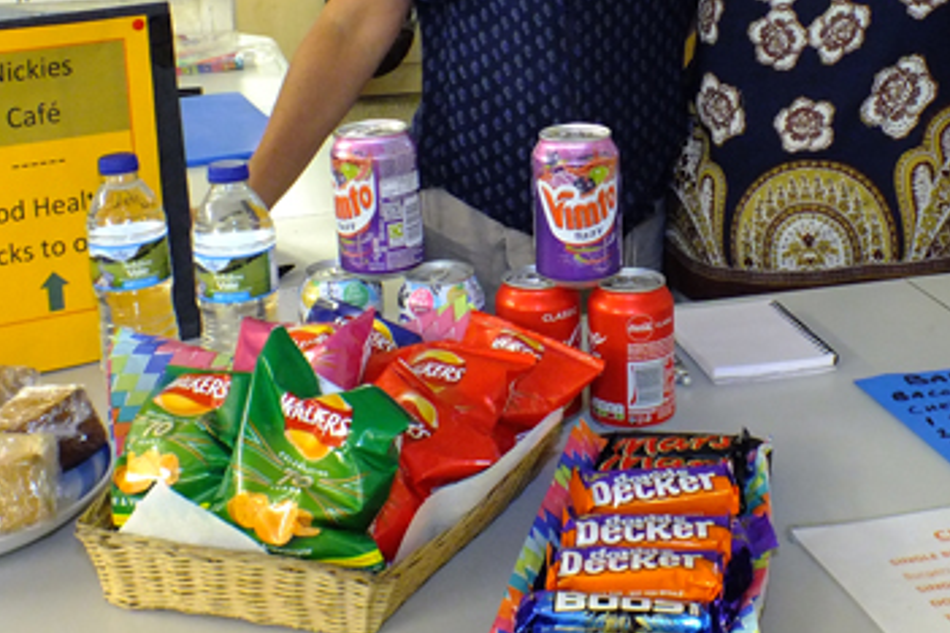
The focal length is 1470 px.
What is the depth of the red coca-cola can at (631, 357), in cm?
120.9
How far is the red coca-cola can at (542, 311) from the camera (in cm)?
123.5
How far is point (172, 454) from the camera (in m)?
1.00
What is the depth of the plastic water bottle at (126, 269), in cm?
135.6
